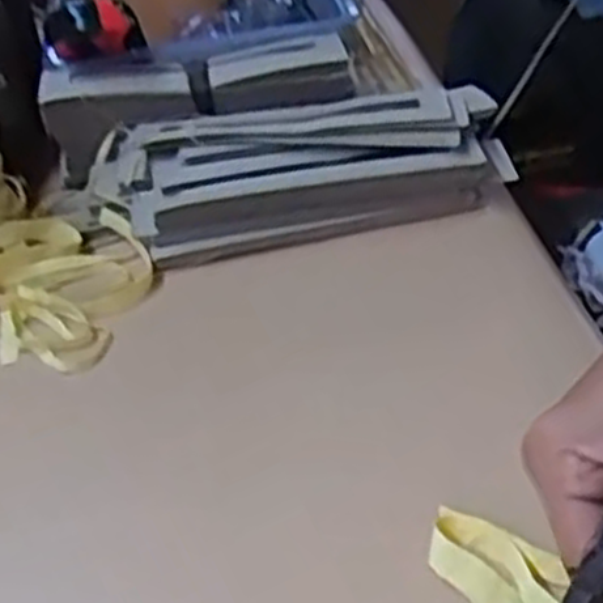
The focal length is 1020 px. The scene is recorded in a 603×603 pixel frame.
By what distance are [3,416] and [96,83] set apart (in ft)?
0.65

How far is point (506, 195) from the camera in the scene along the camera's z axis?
50.3 centimetres

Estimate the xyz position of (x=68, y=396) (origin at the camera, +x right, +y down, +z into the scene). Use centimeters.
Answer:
(-9.7, 4.1, 43.9)

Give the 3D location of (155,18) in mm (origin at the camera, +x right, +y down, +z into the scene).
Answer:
(-89, -174, 672)

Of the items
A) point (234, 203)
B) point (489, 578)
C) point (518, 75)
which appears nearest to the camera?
point (489, 578)

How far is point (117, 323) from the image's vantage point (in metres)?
0.47

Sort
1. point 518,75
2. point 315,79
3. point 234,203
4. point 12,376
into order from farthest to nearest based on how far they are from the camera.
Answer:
point 518,75
point 315,79
point 234,203
point 12,376

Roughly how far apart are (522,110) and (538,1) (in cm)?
9.3

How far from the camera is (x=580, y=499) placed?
27.4 cm

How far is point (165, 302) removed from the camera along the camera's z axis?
0.48 m

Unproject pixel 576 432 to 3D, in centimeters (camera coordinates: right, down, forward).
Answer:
(7.7, 3.7, 28.1)

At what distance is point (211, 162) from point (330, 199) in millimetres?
59

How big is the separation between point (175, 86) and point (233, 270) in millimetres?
118

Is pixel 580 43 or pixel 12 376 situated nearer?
pixel 12 376

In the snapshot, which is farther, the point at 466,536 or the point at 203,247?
the point at 203,247

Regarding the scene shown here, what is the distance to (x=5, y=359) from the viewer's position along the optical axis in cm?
45.2

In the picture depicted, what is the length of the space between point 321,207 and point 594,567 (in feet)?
0.91

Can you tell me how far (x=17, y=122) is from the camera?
573mm

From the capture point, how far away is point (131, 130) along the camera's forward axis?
1.782 ft

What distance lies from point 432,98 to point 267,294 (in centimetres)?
13.3

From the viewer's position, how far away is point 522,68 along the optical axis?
0.90m

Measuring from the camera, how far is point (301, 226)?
500 mm

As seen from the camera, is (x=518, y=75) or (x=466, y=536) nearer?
(x=466, y=536)
